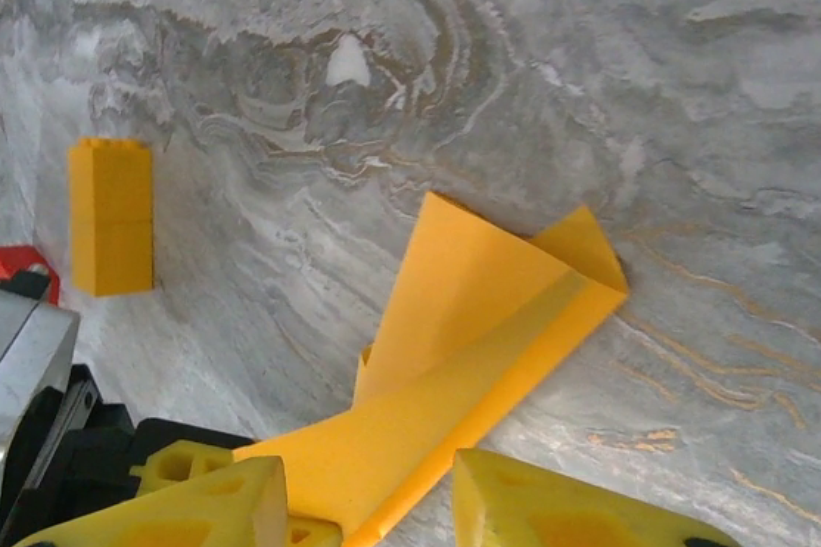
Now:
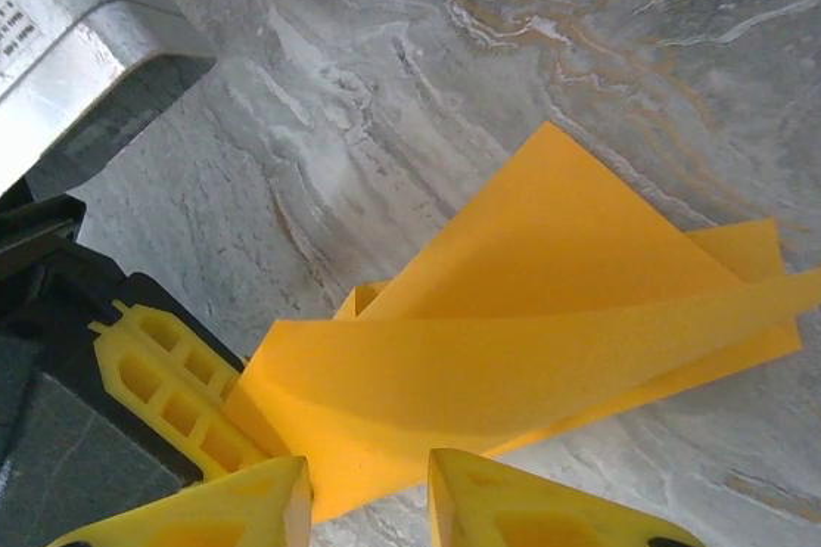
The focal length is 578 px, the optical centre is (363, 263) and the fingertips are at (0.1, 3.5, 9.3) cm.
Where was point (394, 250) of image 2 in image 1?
[349, 339]
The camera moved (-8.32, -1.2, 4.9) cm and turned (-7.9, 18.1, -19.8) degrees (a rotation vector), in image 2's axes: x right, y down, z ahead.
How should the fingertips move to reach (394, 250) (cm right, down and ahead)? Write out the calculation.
Same point in image 1: (349, 339)
Lens distortion: small
Corrected for the turn = (349, 339) rotated by (7.9, -18.1, 19.8) degrees = (150, 220)
Disparity in x = 150 - 394 = -244 px
Pixels from centre = 150 - 363 = -213 px
Depth = (focal length × move right - pixels from centre × move ahead) / disparity = (578 × (-8.32) - (-213) × 4.9) / (-244) = (-4808.96 - (-1043.7)) / (-244) = -3765.26 / (-244) = 15.4 cm
Right of the camera = (x - centre x) × depth / focal length = (394 - 363) × 15.4 / 578 = 0.8 cm
Down from the camera = (y - centre y) × depth / focal length = (250 - 263) × 15.4 / 578 = -0.3 cm
From the fingertips = (right, down, depth) - fingertips = (0.8, -0.3, 15.4) - (0.1, 3.5, 9.3) = (0.7, -3.8, 6.1) cm
Between the fingers? no
